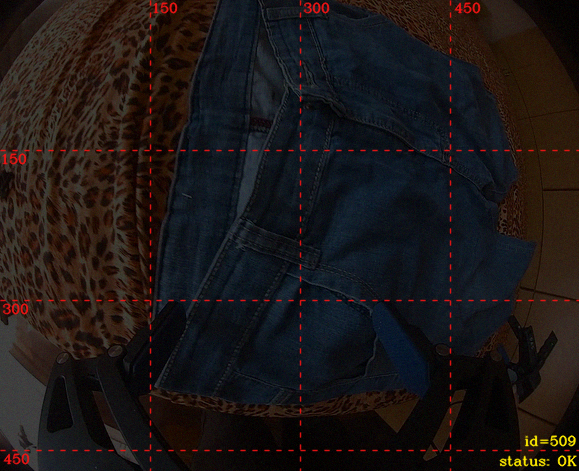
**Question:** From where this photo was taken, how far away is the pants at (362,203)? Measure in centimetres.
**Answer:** 14.1 centimetres

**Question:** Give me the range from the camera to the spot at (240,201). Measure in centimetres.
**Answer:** 12.8 centimetres

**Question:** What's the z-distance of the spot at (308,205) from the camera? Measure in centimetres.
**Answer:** 13.3 centimetres

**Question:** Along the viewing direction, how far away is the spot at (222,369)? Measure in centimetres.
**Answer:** 12.2 centimetres

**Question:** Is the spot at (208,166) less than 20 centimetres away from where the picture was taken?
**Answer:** Yes

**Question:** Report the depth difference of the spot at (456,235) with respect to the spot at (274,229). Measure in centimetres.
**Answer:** 6.0 centimetres

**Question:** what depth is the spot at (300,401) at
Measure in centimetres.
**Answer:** 14.3 centimetres

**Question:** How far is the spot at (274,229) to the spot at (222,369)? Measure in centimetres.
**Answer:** 9.5 centimetres

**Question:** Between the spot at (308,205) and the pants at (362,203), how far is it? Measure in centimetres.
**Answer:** 3.9 centimetres

